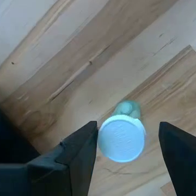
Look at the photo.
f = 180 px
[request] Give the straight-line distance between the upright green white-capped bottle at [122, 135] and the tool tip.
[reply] The upright green white-capped bottle at [122, 135] is 1.4 cm away.
